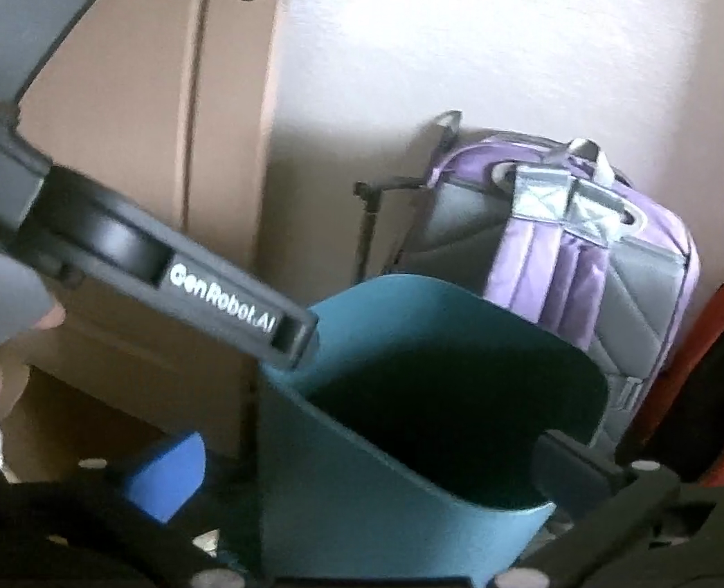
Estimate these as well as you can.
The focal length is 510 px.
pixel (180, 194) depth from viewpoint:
82.5 cm
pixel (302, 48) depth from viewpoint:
75.9 cm
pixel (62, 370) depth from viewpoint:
112.4 cm
